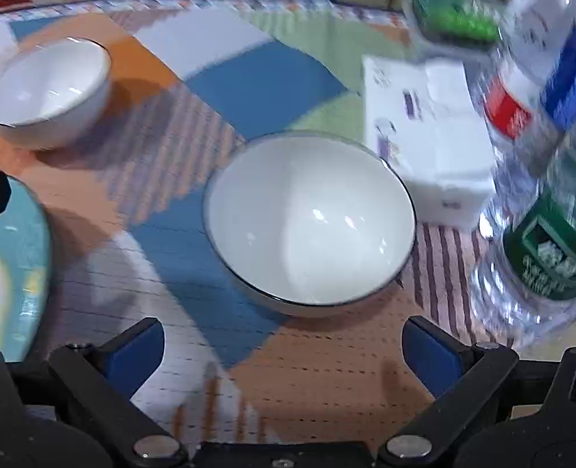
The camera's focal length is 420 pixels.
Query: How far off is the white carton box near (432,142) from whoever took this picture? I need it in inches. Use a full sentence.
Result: The range from the camera to the white carton box near (432,142) is 11.3 inches.
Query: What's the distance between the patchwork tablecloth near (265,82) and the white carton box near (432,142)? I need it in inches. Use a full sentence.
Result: The estimated distance from the white carton box near (432,142) to the patchwork tablecloth near (265,82) is 7.2 inches.
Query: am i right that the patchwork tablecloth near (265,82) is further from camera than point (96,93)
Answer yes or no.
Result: yes
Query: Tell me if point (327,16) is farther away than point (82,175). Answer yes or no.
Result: yes
